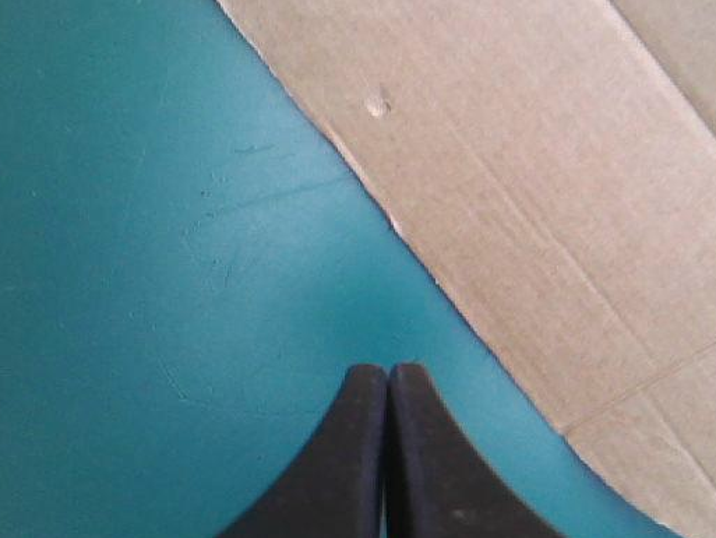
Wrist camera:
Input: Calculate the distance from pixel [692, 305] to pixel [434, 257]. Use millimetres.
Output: Between pixel [692, 305] and pixel [434, 257], the distance is 92 mm.
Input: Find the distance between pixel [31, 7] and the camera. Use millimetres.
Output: Seen from the camera, pixel [31, 7] lies at a depth of 246 mm.
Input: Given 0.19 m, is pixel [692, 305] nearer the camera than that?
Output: No.
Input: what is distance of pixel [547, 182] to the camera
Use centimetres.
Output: Relative to the camera, pixel [547, 182] sits at a depth of 24.3 cm.
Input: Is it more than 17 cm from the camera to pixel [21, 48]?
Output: Yes.
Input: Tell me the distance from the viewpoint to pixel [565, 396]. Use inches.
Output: In camera coordinates, pixel [565, 396] has a depth of 9.8 in.
